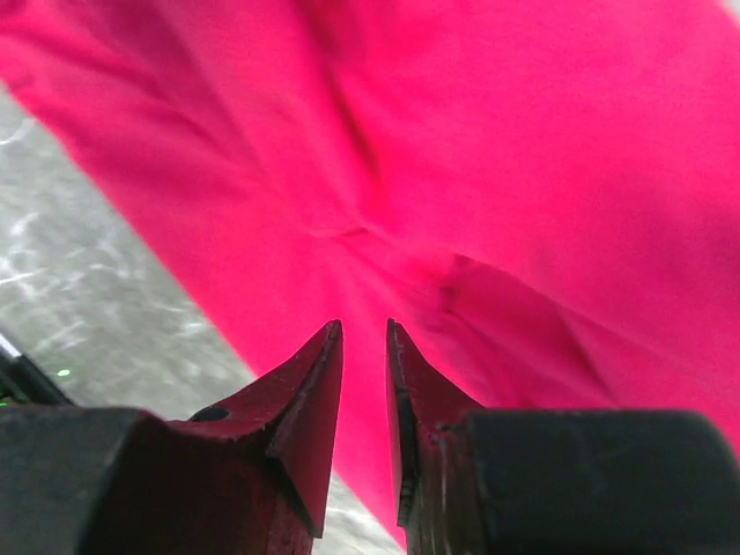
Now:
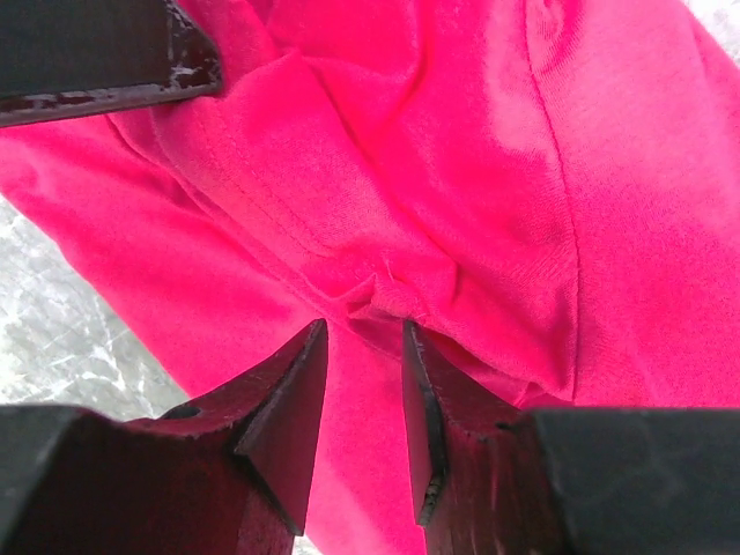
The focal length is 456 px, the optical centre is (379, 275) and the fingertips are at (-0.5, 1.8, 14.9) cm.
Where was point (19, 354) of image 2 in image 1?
[39, 249]
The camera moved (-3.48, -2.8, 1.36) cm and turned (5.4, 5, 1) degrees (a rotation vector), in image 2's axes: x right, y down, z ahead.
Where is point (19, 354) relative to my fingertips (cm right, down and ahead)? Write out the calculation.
In image 1: (39, 249)
Lens distortion: small
With the camera's turn undone = (39, 249) rotated by (-5.4, -5, -1) degrees = (-27, 298)
Disparity in y = 298 − 354 = -56 px
Pixels from centre = 298 − 275 = 23 px
Depth = (focal length × move down − pixels from centre × move ahead) / disparity = (456 × (-2.8) − 23 × 1.36) / (-56) = (-1276.8 − 31.28) / (-56) = -1308.08 / (-56) = 23.4 cm
Right of the camera ≈ -18.8 cm
Down from the camera ≈ 4.1 cm
Offset = (right, down, depth) − fingertips = (-18.8, 4.1, 23.4) − (-0.5, 1.8, 14.9) = (-18.3, 2.3, 8.5) cm
Would closing now pinch that exact spot? no
